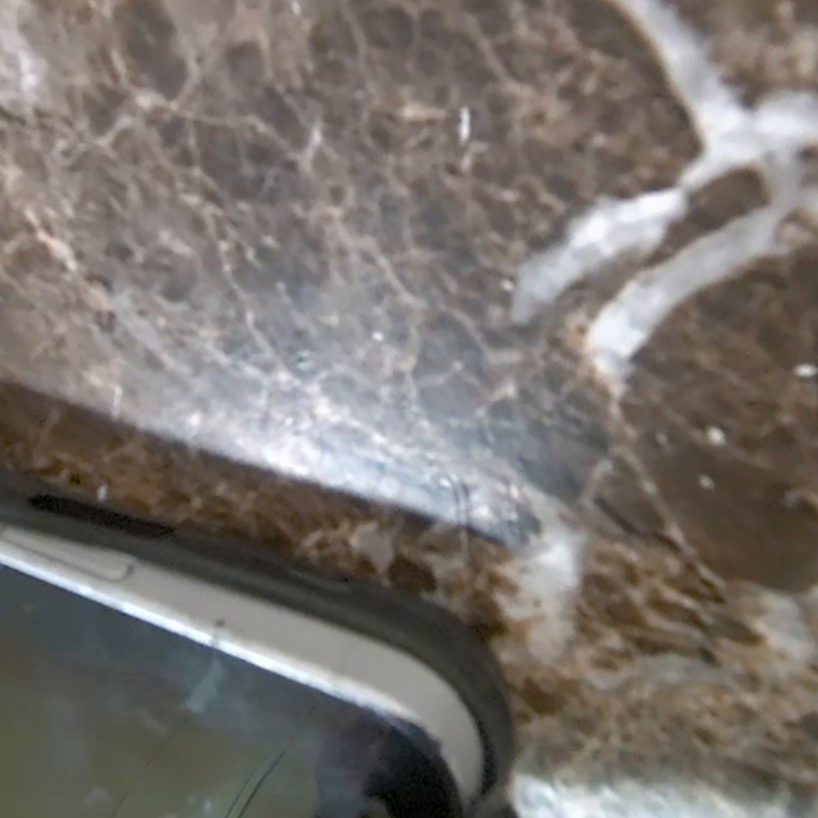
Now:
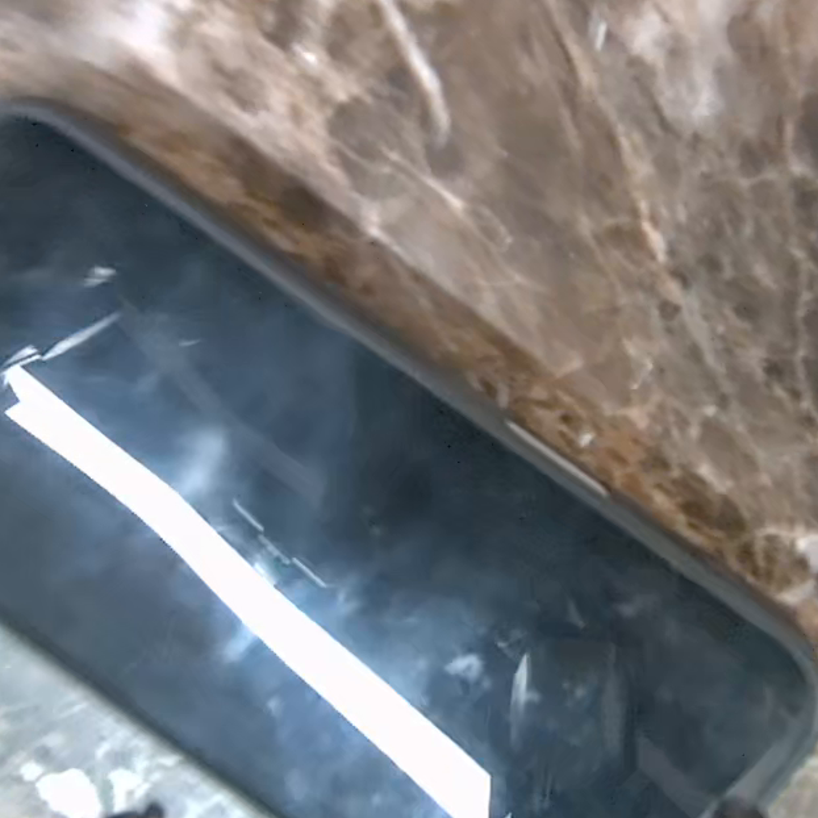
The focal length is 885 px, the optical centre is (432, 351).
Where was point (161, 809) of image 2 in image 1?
out of view
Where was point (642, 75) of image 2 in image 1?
out of view
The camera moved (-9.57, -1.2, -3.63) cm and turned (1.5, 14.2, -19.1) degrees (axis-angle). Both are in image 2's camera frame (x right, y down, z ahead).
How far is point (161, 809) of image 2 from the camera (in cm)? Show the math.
In image 1: out of view, so can't triangulate
Estimated depth ≈ 15.7 cm
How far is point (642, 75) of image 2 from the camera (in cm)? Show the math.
In image 1: out of view, so can't triangulate
Estimated depth ≈ 12.5 cm
